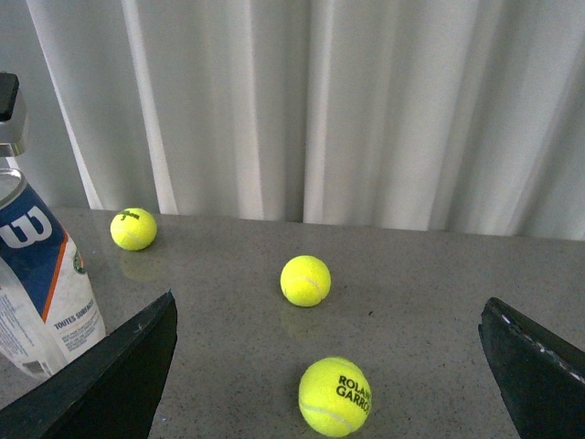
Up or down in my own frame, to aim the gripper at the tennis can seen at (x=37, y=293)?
Down
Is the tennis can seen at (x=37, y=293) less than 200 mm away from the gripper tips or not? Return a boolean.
False
